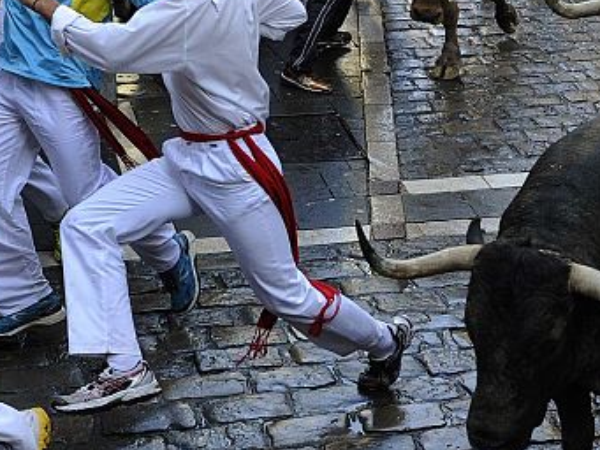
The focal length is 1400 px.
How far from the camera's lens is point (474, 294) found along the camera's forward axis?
17.1 feet

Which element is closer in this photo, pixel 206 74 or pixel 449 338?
pixel 206 74

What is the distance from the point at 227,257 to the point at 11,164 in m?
1.55

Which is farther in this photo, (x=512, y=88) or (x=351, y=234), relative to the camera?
(x=512, y=88)

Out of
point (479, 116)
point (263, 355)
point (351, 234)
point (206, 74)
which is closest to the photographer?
point (206, 74)

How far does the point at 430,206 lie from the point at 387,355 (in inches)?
92.3

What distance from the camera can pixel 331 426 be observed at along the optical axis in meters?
6.32

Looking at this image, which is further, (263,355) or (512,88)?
(512,88)

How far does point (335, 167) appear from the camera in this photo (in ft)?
29.9

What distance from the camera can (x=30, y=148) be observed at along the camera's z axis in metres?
6.87

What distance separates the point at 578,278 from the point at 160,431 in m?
2.11

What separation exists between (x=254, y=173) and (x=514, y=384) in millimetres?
1480

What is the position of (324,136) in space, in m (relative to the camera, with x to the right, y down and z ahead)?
(0.17, -0.61, 9.62)

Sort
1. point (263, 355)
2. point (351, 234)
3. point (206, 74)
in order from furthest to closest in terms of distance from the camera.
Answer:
1. point (351, 234)
2. point (263, 355)
3. point (206, 74)

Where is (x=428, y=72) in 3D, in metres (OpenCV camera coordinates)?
(1.00, -1.19, 11.03)

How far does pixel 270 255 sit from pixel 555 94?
5163 mm

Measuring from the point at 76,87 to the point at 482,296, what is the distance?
94.8 inches

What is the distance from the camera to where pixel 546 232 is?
5.36 m

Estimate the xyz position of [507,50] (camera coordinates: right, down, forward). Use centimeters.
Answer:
(170, -144, 1160)

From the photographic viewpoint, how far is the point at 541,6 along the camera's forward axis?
42.0 feet

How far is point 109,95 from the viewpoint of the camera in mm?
9024

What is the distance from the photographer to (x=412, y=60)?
11324 mm

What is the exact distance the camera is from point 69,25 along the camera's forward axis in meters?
5.72
